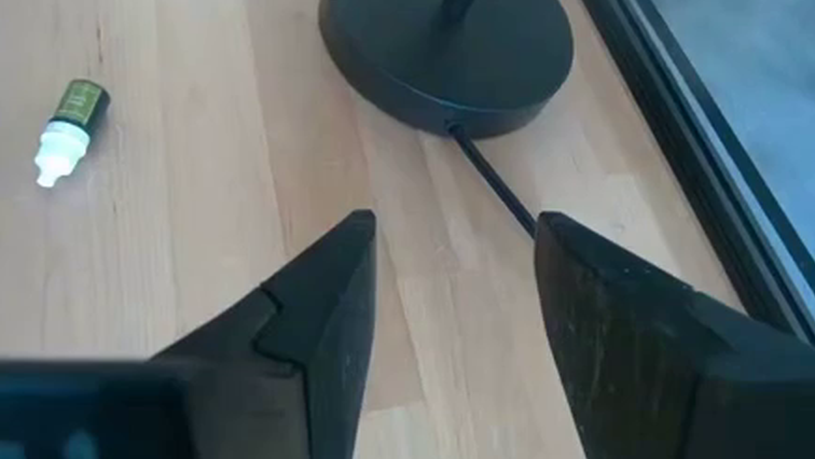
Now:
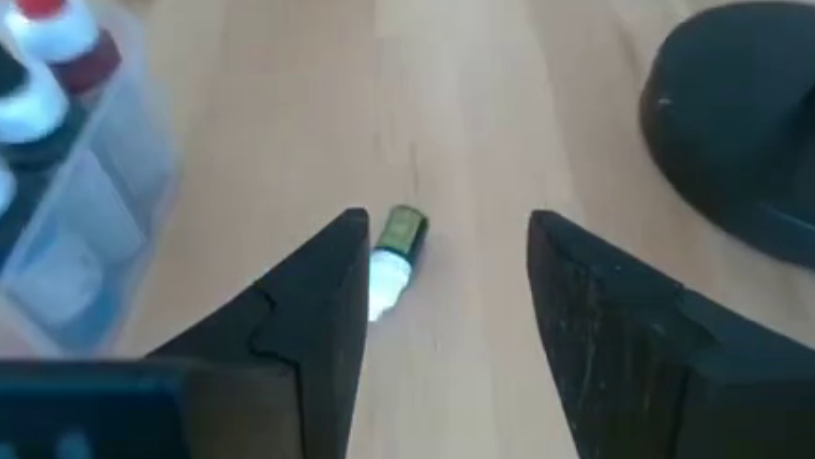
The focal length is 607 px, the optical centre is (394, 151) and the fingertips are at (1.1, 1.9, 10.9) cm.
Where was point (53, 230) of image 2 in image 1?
out of view
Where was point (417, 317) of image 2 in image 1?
[96, 185]
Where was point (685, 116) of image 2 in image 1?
[350, 10]
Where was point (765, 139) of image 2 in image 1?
[409, 31]
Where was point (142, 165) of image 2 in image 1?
out of view
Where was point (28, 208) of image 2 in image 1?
out of view
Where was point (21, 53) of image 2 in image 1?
out of view
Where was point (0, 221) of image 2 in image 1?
out of view
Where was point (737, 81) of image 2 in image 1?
out of view
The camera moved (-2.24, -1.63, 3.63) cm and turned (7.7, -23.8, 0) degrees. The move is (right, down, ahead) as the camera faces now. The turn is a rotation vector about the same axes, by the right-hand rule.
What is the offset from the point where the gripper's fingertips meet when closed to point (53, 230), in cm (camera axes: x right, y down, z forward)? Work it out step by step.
In image 1: out of view, so can't triangulate
Estimated depth ≈ 19.6 cm
Right of the camera = (x - centre x) × depth / focal length = (53 - 394) × 19.6 / 607 = -11.0 cm
Down from the camera = (y - centre y) × depth / focal length = (230 - 151) × 19.6 / 607 = 2.6 cm
From the fingertips = (right, down, depth) - fingertips = (-11.0, 2.6, 19.6) - (1.1, 1.9, 10.9) = (-12.1, 0.7, 8.7) cm
Would closing now pinch that exact spot? no
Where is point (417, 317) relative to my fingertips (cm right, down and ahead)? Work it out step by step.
In image 1: (96, 185)
Lens distortion: small
Corrected for the turn = (96, 185) rotated by (-7.7, 23.8, 0) degrees = (367, 261)
Disparity in y = 261 - 317 = -56 px
Pixels from centre = 261 - 151 = 110 px
Depth = (focal length × move down - pixels from centre × move ahead) / disparity = (607 × (-1.63) - 110 × 3.63) / (-56) = (-989.41 - 399.3) / (-56) = -1388.71 / (-56) = 24.8 cm
Right of the camera = (x - centre x) × depth / focal length = (417 - 394) × 24.8 / 607 = 0.9 cm
Down from the camera = (y - centre y) × depth / focal length = (317 - 151) × 24.8 / 607 = 6.8 cm
From the fingertips = (right, down, depth) - fingertips = (0.9, 6.8, 24.8) - (1.1, 1.9, 10.9) = (-0.2, 4.9, 13.9) cm
Would closing now pinch that exact spot? no
